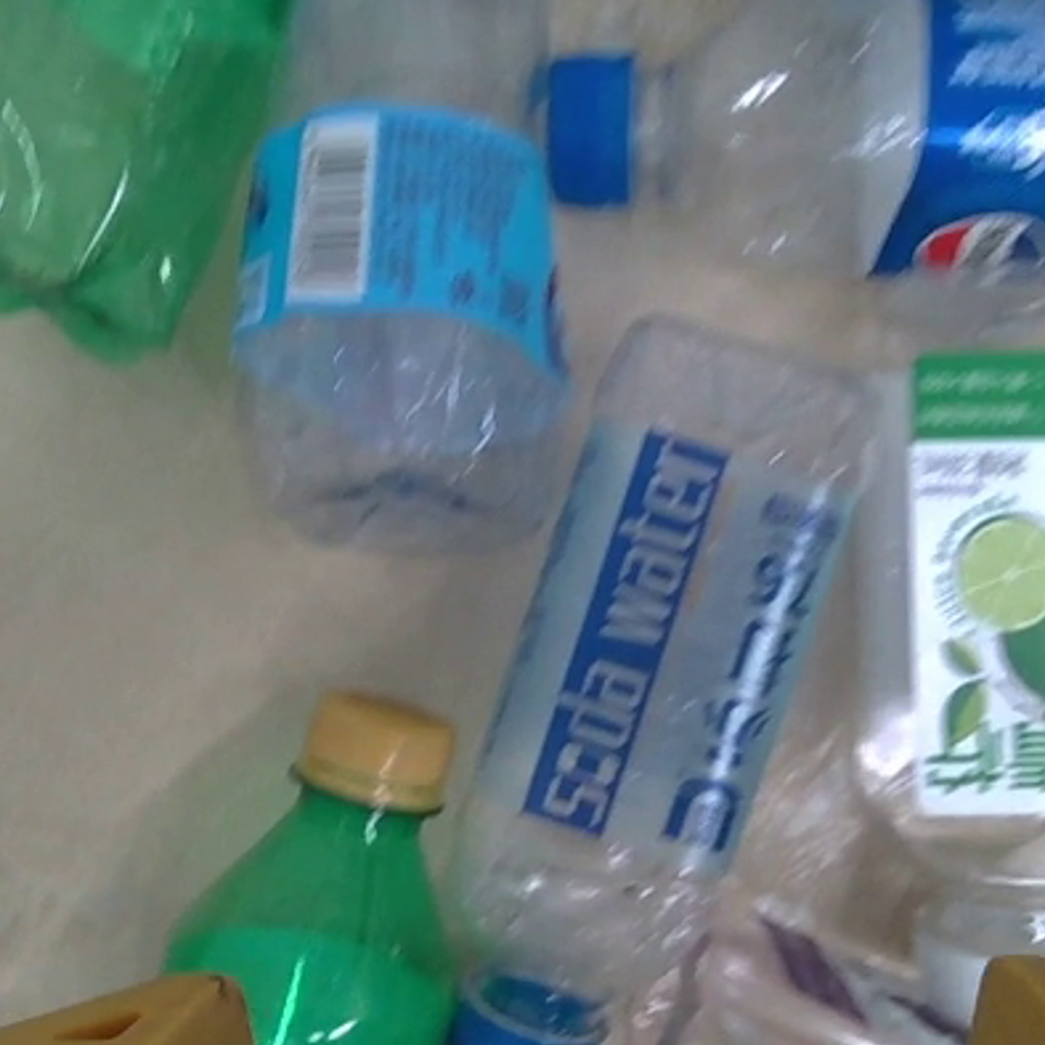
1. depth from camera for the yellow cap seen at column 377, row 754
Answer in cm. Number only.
20.3
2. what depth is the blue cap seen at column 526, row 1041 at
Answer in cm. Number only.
21.0
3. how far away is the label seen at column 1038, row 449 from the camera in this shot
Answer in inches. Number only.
8.1
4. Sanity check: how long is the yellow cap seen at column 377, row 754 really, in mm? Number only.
29
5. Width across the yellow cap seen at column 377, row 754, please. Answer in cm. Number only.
2.0
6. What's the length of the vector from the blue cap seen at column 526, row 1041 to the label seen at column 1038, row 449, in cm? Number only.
15.8
